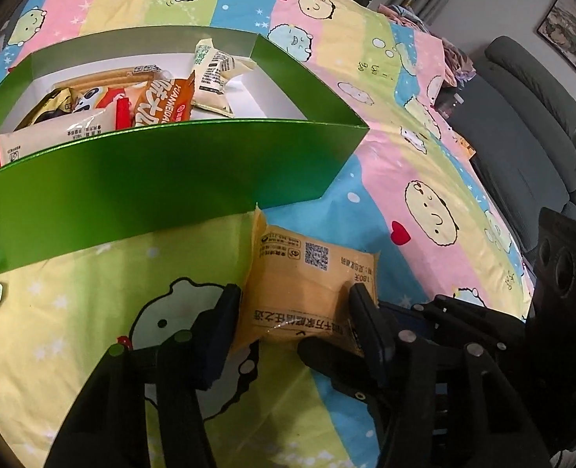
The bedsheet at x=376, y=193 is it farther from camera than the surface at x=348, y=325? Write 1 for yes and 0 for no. 1
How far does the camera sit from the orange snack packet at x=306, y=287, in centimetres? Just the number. 11
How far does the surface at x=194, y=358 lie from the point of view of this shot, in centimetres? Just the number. 7
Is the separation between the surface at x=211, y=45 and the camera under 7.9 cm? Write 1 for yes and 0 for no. 0
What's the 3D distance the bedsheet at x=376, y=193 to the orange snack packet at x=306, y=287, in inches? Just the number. 6
